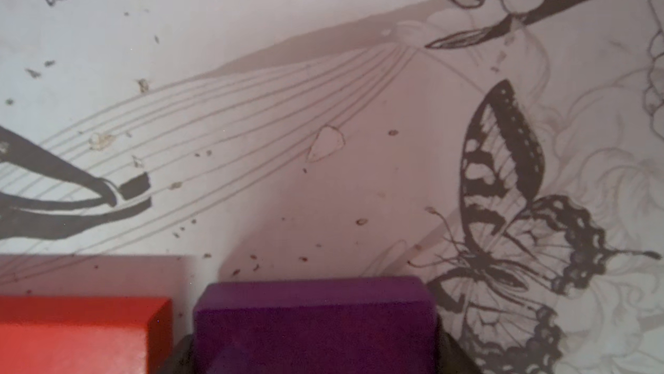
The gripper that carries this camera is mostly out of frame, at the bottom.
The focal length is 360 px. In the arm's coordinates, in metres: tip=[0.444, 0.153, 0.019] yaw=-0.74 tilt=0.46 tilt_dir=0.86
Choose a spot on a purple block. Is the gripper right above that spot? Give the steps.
Purple block: pixel (305, 349)
Where the gripper would land: (318, 356)
Gap right in the picture ≈ -0.003 m
Gap up in the picture ≈ 0.006 m
Picture right, in the arm's axes = (cos(yaw), sin(yaw)) = (cos(-0.74), sin(-0.74)) = (0.738, -0.674)
Picture up, in the arm's axes = (-sin(yaw), cos(yaw)) = (0.674, 0.738)
Move = gap right * picture right + gap up * picture up = -0.003 * (0.738, -0.674) + 0.006 * (0.674, 0.738) = (0.002, 0.006) m
New position = tip + move = (0.444, 0.153) + (0.002, 0.006) = (0.446, 0.159) m
Length of the move = sqrt(0.002^2 + 0.006^2) = 0.006 m
Lined up (within 0.02 m)? 0.006 < 0.02, so yes
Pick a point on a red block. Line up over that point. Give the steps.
Red block: pixel (24, 368)
Where the gripper would land: (318, 356)
Gap right in the picture ≈ -0.074 m
Gap up in the picture ≈ -0.001 m
Picture right, in the arm's axes = (cos(yaw), sin(yaw)) = (cos(-0.74), sin(-0.74)) = (0.738, -0.674)
Picture up, in the arm's axes = (-sin(yaw), cos(yaw)) = (0.674, 0.738)
Move = gap right * picture right + gap up * picture up = -0.074 * (0.738, -0.674) + (-0.001) * (0.674, 0.738) = (-0.055, 0.049) m
New position = tip + move = (0.444, 0.153) + (-0.055, 0.049) = (0.389, 0.202) m
Length of the move = sqrt((-0.055)^2 + 0.049^2) = 0.074 m
Lined up before moving (within 0.02 m)? 0.074 >= 0.02, so no
